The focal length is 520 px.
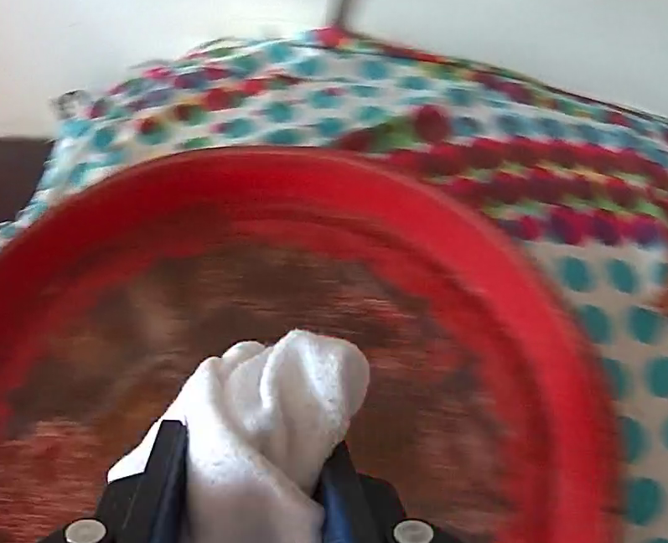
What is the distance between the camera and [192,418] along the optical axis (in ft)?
0.34

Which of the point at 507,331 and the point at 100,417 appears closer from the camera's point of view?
the point at 100,417

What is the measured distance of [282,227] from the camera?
28.6cm

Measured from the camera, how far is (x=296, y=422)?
0.10 metres

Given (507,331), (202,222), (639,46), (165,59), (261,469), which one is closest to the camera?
(261,469)

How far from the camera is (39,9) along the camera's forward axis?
1.365ft

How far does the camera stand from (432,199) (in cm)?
25.5

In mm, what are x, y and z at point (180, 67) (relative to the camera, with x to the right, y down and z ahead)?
(-121, -171, 390)

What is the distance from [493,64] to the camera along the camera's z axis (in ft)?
1.29

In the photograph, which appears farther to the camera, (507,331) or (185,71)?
(185,71)

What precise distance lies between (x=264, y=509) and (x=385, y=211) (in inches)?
8.05

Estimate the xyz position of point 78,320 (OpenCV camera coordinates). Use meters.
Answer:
(-0.135, 0.026, 0.248)

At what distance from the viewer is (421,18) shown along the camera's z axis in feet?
1.23

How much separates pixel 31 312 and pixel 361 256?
0.18 meters

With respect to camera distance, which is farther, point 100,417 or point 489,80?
point 489,80

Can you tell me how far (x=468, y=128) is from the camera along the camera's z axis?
347 millimetres

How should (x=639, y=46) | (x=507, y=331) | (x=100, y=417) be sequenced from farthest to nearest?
(x=639, y=46)
(x=507, y=331)
(x=100, y=417)

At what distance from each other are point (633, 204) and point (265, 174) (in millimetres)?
244

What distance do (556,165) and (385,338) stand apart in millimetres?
187

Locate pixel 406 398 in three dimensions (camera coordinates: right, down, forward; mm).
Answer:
(34, 57, 231)

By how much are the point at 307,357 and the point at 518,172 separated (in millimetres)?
260

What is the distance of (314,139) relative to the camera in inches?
12.93

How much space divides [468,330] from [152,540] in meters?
0.21
